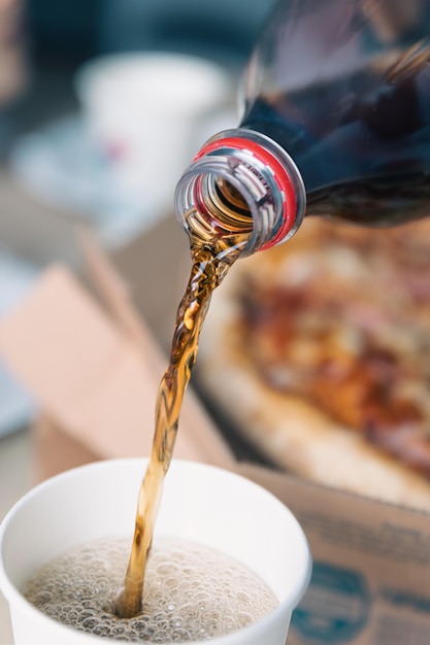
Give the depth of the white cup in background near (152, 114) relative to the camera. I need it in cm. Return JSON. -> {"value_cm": 66.4}
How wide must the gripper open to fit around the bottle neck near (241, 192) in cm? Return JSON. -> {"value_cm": 3.0}
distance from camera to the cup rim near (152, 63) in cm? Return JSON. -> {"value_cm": 75.4}
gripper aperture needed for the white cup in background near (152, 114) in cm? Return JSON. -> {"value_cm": 7.3}
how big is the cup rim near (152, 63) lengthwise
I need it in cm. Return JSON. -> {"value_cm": 8.4}
